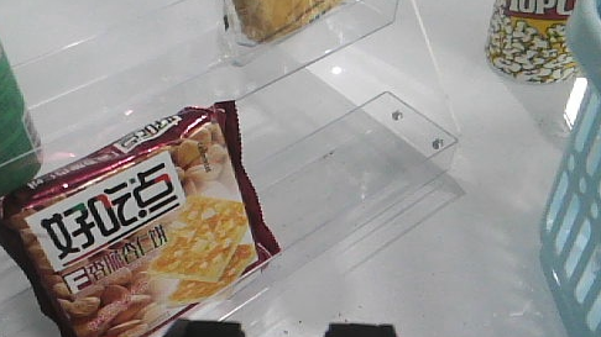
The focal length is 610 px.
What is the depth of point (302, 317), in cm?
39.6
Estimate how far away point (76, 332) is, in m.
0.331
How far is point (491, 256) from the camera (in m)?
0.429
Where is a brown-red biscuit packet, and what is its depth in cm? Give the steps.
Pixel: (152, 220)
Endpoints: (34, 291), (244, 169)
Apparent span = √((244 - 34)² + (291 - 169)²) = 243 px
Actual span ≈ 13.3 cm
Distance from the camera = focal length × actual span / apparent span = 610 × 13.3 / 243 = 33.4 cm
